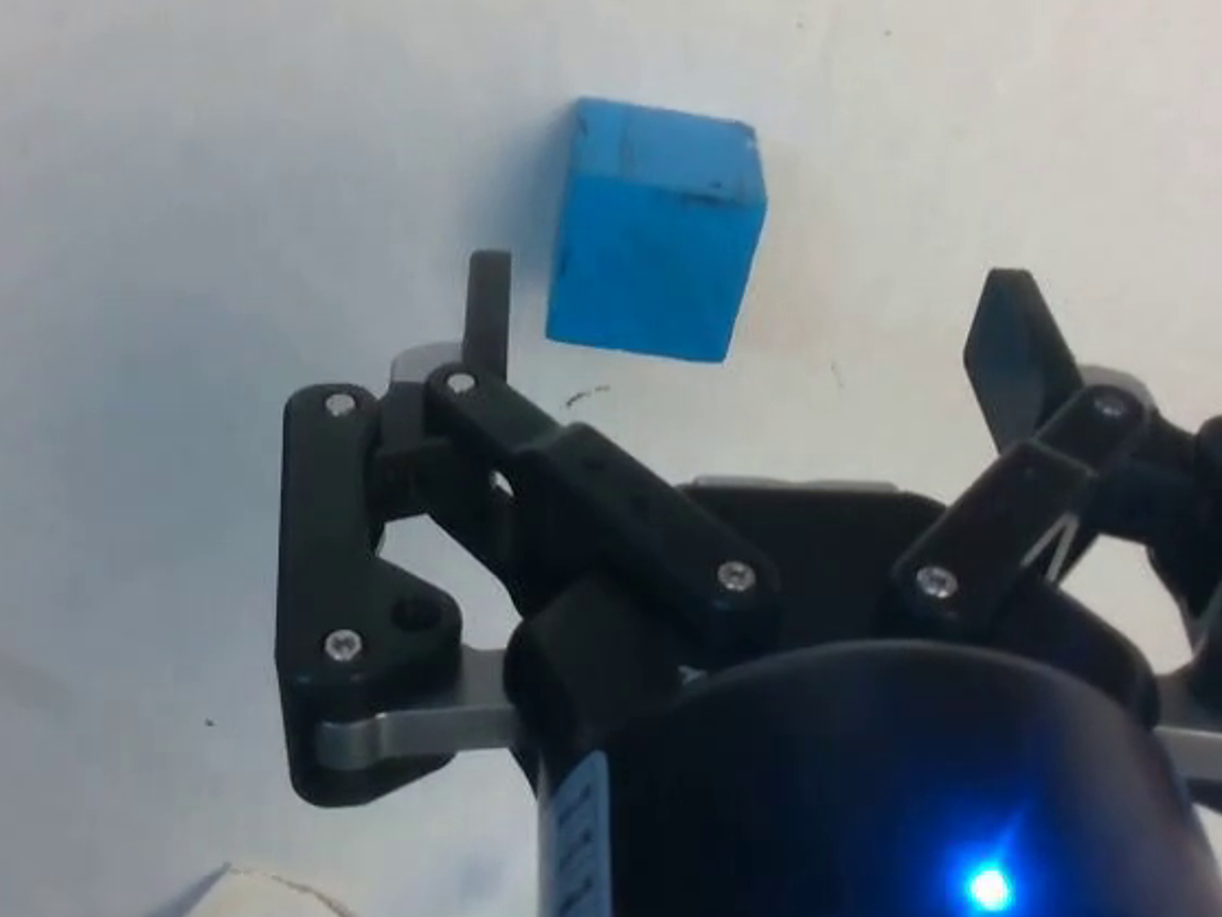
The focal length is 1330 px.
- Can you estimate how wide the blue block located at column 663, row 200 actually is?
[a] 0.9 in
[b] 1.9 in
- [b] 1.9 in
